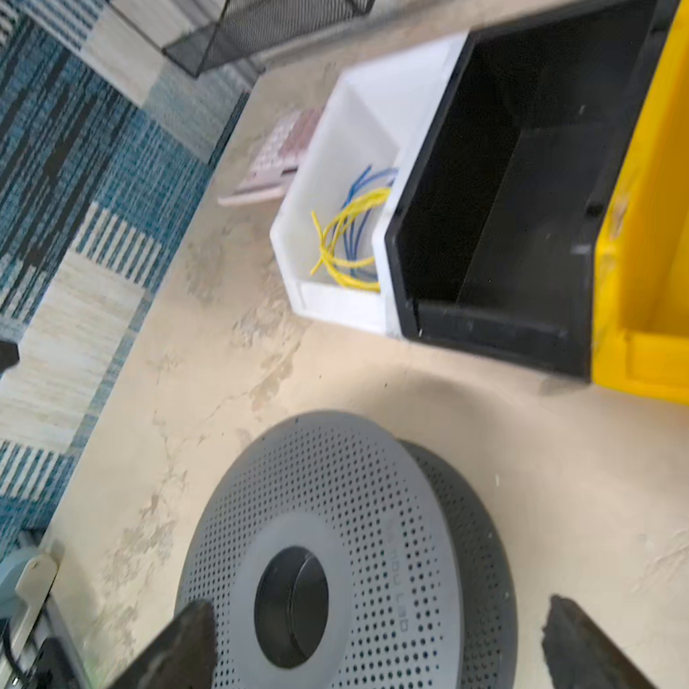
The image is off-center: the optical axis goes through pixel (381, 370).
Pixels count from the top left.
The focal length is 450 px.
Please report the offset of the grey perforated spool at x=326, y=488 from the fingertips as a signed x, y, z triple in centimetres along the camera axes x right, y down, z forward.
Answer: (-2.8, 0.8, 15.2)
